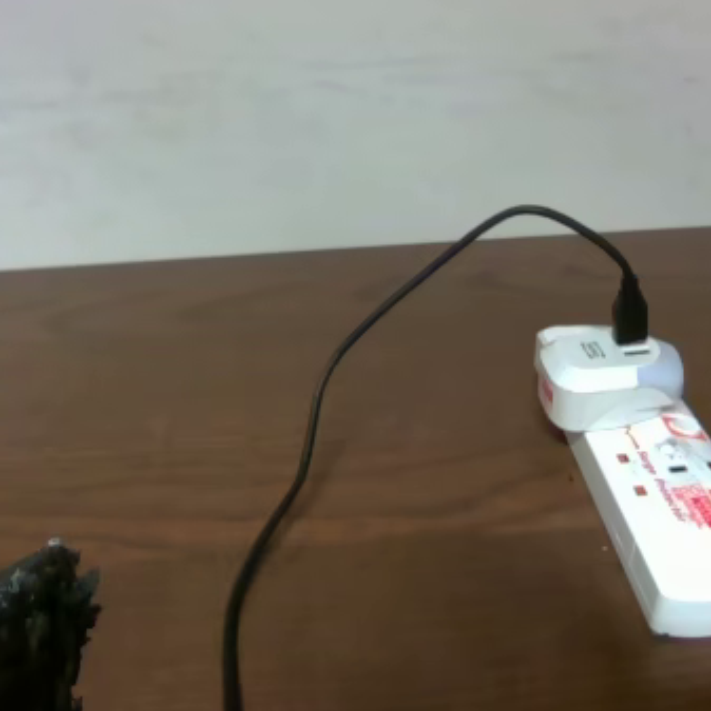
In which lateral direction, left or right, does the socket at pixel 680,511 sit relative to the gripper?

Right, judging by the image.

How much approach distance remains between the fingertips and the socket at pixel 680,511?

The socket at pixel 680,511: 16.8 cm.

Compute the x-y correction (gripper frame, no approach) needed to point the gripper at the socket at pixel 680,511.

You'd move 11.7 cm to the right and 11.4 cm down.

